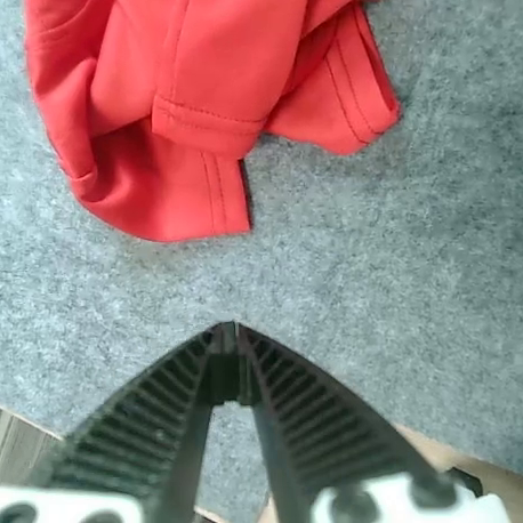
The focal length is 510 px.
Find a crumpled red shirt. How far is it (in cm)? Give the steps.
Position in the image: (190, 78)
Opposite edges: (38, 108), (399, 108)
Size in pixels = 399 - 38 = 361 px
Real size: about 15.1 cm
Depth = focal length * real size / size in pixels = 510 * 15.1 / 361 = 21.3 cm
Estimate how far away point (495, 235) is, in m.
0.234
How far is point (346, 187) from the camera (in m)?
0.244
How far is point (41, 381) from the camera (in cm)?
28.8
